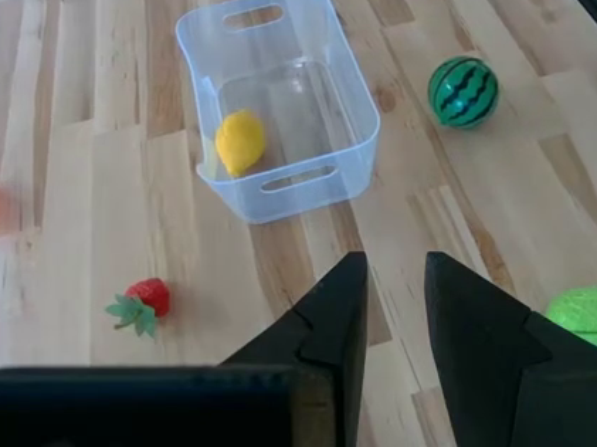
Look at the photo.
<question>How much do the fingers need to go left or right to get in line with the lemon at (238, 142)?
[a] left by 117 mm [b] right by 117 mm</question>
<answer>[a] left by 117 mm</answer>
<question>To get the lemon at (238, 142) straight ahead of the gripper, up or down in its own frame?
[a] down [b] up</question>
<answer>[a] down</answer>
